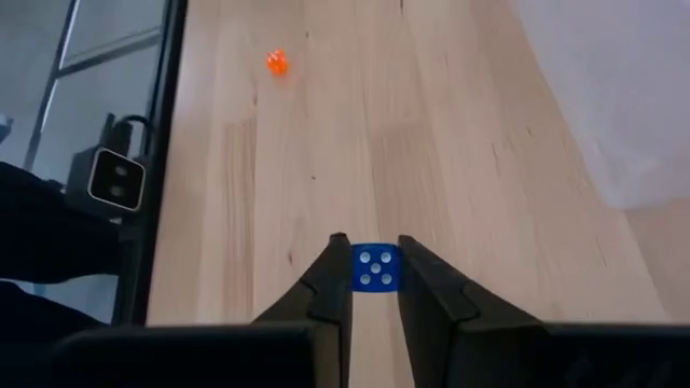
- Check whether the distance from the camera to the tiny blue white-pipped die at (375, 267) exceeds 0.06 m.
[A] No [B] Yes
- B
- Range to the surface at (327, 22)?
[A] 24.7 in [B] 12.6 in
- B
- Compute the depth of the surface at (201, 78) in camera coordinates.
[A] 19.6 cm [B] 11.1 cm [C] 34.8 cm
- C
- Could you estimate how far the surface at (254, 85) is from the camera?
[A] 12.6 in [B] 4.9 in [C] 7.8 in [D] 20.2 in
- A
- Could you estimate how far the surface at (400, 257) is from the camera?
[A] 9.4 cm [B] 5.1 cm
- A
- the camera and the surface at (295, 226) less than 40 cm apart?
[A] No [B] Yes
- B
